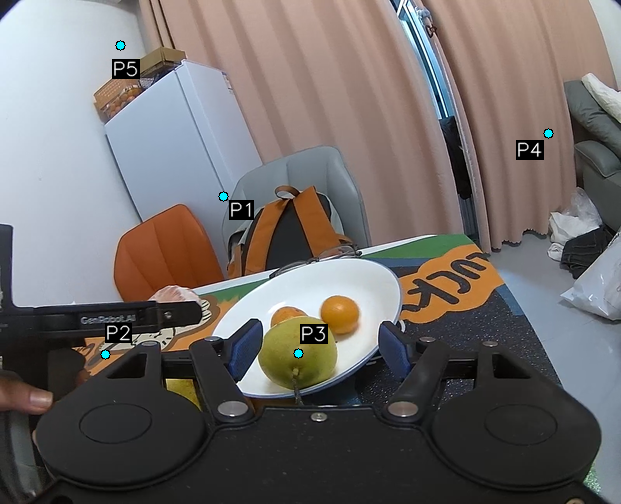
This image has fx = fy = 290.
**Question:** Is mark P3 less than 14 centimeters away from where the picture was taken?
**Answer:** no

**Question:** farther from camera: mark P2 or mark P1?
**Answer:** mark P1

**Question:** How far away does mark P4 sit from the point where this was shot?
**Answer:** around 113.2 centimeters

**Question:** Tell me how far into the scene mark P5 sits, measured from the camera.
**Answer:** around 105.0 centimeters

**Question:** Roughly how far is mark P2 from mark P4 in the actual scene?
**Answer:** around 204.1 centimeters

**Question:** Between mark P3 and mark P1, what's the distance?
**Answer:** around 103.2 centimeters

